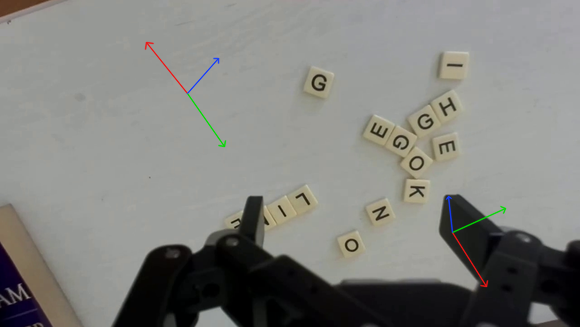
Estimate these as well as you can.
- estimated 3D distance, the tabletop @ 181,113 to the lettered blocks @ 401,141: 16.7 centimeters.
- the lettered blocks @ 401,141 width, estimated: 1.9 centimeters.
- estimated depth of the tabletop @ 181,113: 25.3 centimeters.
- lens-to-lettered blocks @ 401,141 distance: 24.8 centimeters.
